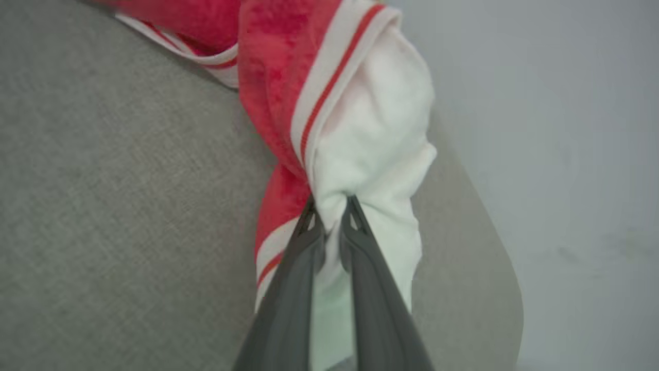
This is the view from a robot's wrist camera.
Q1. What's the depth to the garment at column 370, row 124? A rough figure will do.
A1. 8 centimetres

Q2. What's the camera depth reading for point column 88, row 236? A rough figure will do.
A2. 10 centimetres

Q3. How far is it from point column 218, row 151 over to the garment at column 370, row 124? A rough figure will do.
A3. 9 centimetres

Q4. which is nearer, point column 118, row 127 or point column 416, row 26
A4. point column 118, row 127

Q5. Of point column 215, row 55 and point column 412, row 107, which sits deeper in the scene?
A5. point column 215, row 55

Q6. For point column 478, row 304 and point column 218, row 151, which is farther from the camera?
A6. point column 478, row 304

